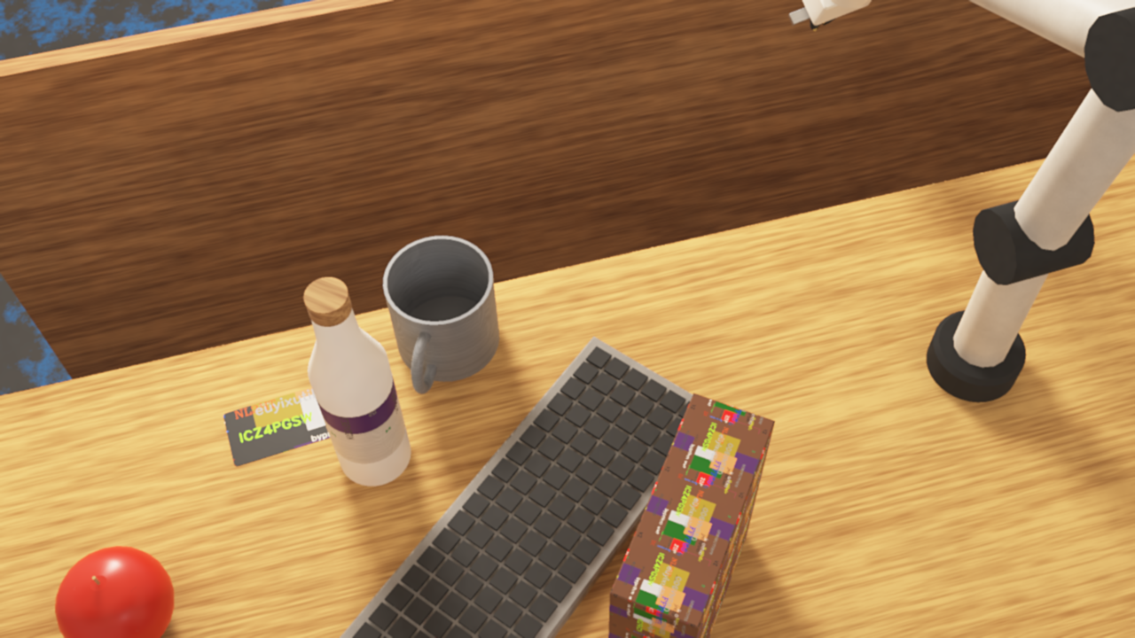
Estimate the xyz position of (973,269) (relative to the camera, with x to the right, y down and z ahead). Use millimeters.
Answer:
(371, -45, 1129)

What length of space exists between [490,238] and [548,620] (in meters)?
0.637

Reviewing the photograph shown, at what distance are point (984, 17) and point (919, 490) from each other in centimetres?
64.1

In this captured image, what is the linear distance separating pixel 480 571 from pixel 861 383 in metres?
0.367

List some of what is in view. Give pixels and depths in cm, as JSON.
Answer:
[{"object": "mug", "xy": [440, 295], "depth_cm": 111.5}, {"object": "box", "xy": [692, 525], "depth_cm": 78.8}]

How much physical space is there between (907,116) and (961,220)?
373mm

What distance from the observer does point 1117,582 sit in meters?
0.959

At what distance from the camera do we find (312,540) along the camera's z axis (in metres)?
0.990

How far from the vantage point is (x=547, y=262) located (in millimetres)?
1547

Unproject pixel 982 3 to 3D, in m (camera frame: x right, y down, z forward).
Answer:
(0.287, -0.219, 0.853)

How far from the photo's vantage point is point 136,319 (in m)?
1.425

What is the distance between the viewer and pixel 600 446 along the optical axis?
1014 mm

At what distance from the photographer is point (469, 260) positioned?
1.062 meters

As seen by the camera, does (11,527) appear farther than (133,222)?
No

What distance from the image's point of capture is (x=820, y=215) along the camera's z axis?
1167 mm

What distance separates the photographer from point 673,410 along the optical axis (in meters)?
1.032

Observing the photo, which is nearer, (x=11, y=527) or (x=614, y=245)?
(x=11, y=527)

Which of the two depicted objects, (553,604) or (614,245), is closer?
(553,604)
